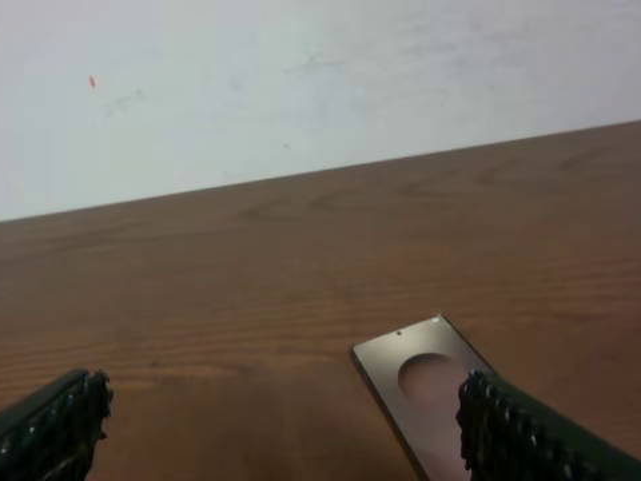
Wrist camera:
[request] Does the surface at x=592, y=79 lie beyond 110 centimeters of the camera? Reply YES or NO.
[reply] NO
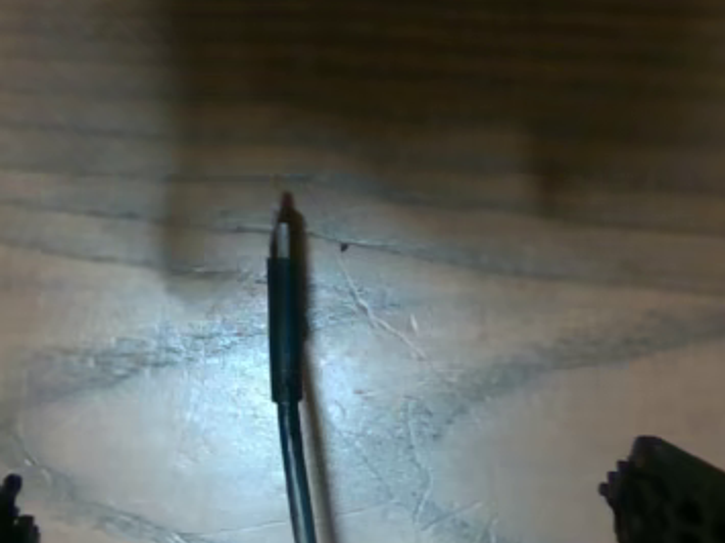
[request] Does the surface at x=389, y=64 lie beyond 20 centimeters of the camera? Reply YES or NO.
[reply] NO
